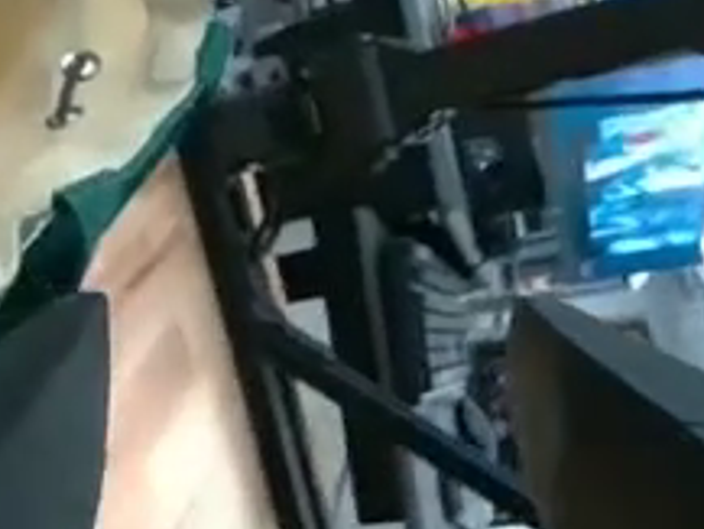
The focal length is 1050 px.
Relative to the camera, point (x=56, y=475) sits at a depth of 3 inches.
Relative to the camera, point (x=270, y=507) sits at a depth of 31 inches.
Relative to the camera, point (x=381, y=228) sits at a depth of 42 inches.
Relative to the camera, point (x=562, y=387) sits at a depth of 4 inches.
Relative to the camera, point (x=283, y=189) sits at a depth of 29 inches.
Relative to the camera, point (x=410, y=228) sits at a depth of 42 inches.
